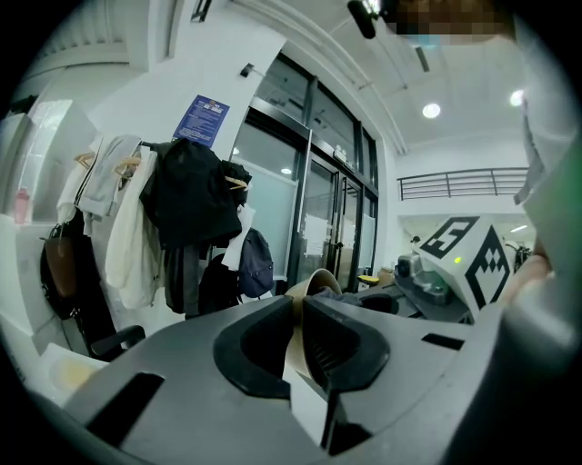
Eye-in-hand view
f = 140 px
pixel [378, 234] camera range: 3.1 m
depth difference (pixel [356, 192] farther than pixel [332, 181]): 0.4 m
measured depth of pixel [389, 233]: 3.1 m
3D distance between pixel [400, 126] and pixel [389, 233]: 3.4 m
straight-line distance pixel [356, 192] to pixel [378, 234]: 1.3 m
pixel [400, 126] camera range: 2.9 m
pixel [314, 161] camera distance: 1.9 m
